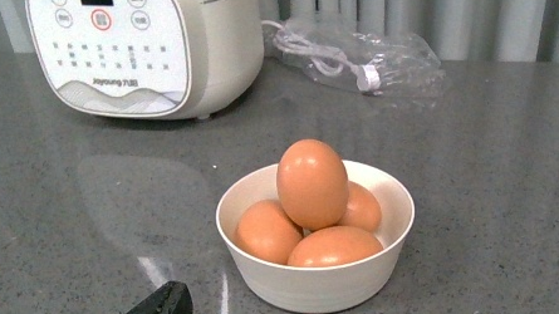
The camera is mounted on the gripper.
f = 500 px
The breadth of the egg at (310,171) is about 4.1 centimeters.
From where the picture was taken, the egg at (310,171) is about 28.3 centimeters away.
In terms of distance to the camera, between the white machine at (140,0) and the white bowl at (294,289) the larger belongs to the white machine.
